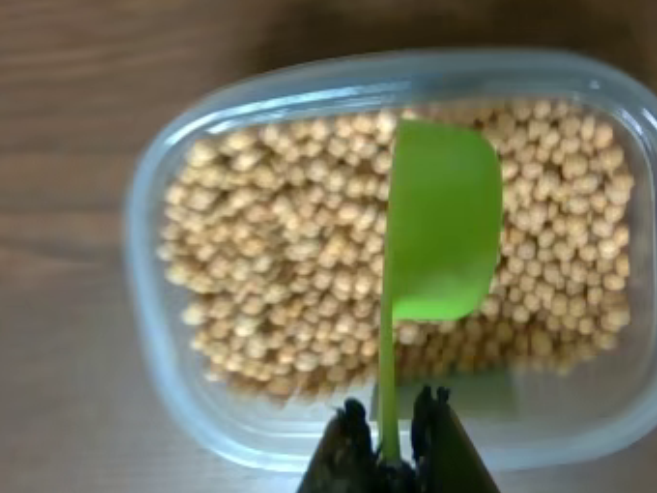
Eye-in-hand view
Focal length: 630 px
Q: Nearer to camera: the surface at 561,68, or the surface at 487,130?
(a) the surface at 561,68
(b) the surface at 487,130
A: (a)
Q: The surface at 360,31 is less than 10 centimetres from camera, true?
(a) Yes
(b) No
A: (b)
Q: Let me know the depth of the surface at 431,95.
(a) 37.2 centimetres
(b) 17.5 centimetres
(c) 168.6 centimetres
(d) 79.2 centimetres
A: (b)
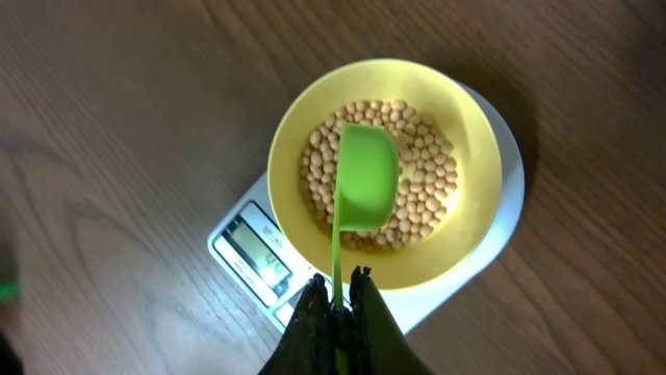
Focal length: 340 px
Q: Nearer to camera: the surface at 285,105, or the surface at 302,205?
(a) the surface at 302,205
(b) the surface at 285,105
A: (a)
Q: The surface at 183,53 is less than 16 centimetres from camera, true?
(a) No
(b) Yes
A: (a)
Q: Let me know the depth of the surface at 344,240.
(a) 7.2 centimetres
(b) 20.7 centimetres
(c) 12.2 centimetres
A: (b)
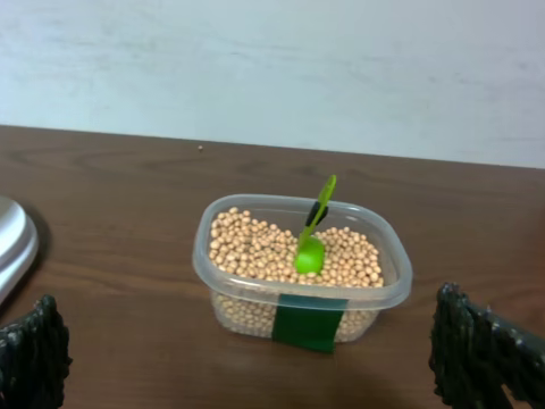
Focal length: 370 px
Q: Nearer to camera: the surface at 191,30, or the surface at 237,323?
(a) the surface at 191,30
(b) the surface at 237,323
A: (b)
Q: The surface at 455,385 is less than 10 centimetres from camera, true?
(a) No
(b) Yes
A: (b)
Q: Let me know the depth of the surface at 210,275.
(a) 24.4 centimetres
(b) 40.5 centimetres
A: (a)
